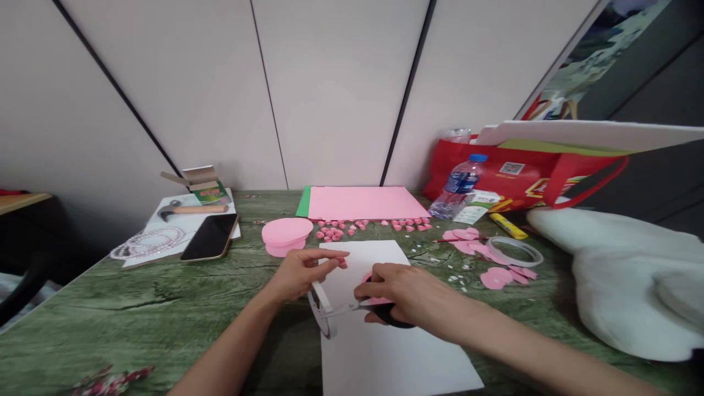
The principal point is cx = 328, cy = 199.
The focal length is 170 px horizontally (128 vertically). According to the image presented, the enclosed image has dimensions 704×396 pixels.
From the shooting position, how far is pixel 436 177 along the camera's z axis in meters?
0.558

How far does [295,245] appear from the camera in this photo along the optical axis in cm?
39.4

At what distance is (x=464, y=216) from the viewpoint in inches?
18.24

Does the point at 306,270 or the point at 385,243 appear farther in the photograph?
the point at 385,243

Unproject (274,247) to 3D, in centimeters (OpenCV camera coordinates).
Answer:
(-11.8, 13.8, 38.1)

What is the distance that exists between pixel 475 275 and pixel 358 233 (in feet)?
0.801

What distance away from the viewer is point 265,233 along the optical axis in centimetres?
40.3

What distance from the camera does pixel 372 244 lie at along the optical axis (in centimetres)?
40.0

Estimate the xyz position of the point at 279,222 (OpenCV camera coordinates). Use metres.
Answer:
(-0.122, 0.074, 0.429)

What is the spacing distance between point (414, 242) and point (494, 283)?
0.154m

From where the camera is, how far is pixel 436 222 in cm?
48.6

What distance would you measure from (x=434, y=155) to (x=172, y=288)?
755 mm

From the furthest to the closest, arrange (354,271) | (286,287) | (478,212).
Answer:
(478,212)
(354,271)
(286,287)

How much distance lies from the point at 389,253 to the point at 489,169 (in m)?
0.385

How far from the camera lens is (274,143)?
516 millimetres

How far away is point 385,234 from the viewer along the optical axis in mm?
433

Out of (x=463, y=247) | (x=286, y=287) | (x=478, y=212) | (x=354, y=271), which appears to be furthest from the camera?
(x=478, y=212)

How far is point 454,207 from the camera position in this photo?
0.484 m

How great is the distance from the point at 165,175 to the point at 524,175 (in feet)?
2.795

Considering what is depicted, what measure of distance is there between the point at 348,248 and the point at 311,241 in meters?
0.090

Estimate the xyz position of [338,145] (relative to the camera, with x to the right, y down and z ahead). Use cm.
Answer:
(3.0, -22.0, 53.7)

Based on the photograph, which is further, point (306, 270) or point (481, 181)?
point (481, 181)
